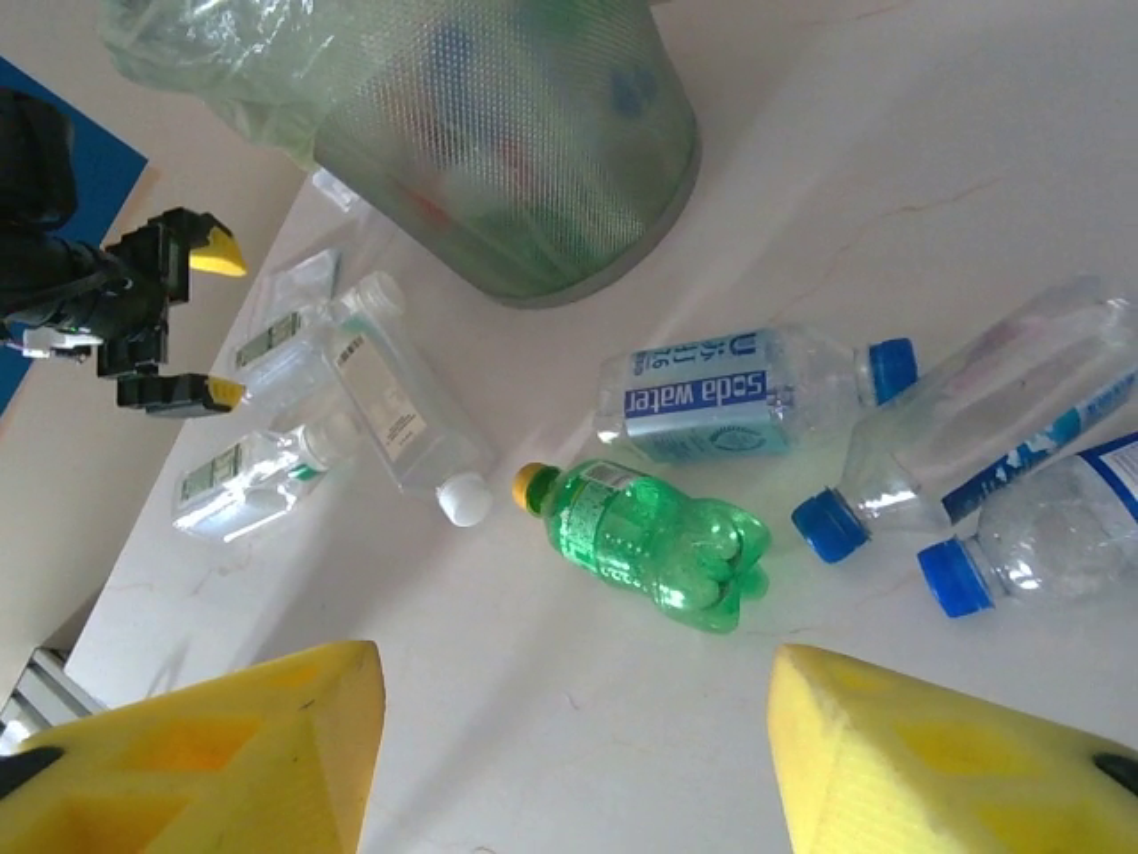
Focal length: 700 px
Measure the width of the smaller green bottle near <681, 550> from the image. Around 5.6 cm
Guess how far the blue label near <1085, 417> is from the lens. Around 27.7 cm
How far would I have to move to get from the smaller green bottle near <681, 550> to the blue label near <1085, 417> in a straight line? Around 17.3 cm
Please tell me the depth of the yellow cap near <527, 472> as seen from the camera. Around 42.2 cm
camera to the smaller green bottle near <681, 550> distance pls Around 32.5 cm
